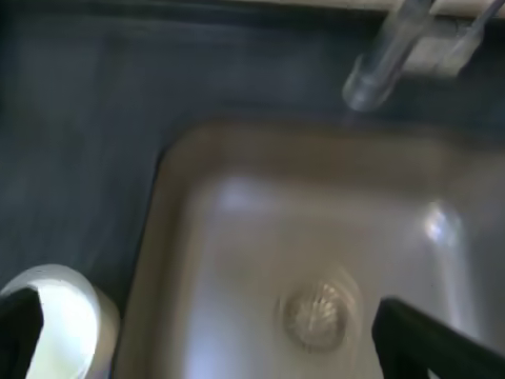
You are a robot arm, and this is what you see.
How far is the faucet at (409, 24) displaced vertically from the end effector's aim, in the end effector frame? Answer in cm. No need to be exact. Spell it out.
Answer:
Up six centimetres.
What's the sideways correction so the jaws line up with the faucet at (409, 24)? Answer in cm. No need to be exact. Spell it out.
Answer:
Right eighteen centimetres.
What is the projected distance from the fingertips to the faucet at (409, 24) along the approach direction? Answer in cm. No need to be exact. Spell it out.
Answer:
Twenty-eight centimetres.
